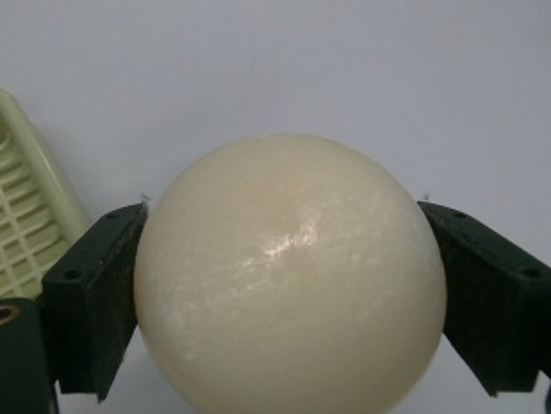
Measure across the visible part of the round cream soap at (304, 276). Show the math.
Actual size ≈ 6.1 cm
Edges: (136, 276), (443, 276)
Size in the image = 443 - 136 = 307 px
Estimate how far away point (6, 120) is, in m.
0.173
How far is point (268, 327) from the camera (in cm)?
6.7
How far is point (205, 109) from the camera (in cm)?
21.8
